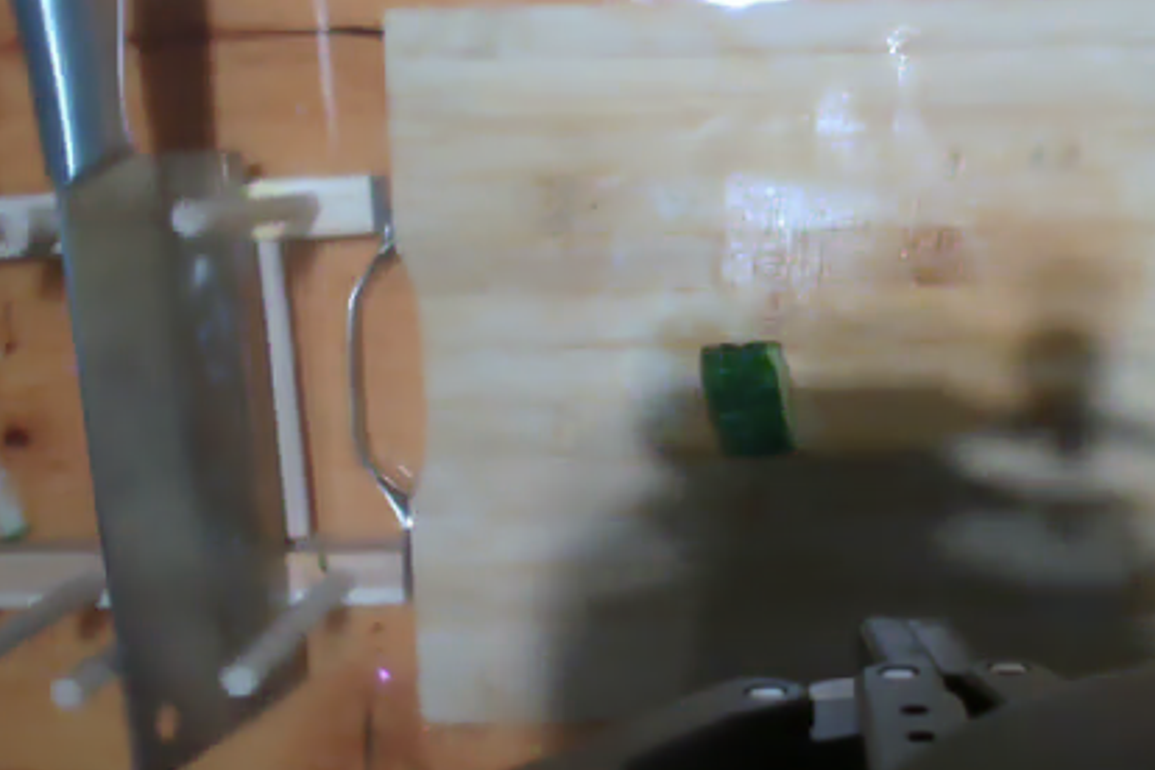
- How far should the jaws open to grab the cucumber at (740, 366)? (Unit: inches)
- Approx. 1 inch.
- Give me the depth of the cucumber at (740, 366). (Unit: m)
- Approx. 0.39 metres.
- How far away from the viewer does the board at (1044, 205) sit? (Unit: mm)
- Approx. 408 millimetres.
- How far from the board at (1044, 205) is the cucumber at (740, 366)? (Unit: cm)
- Approx. 11 centimetres.
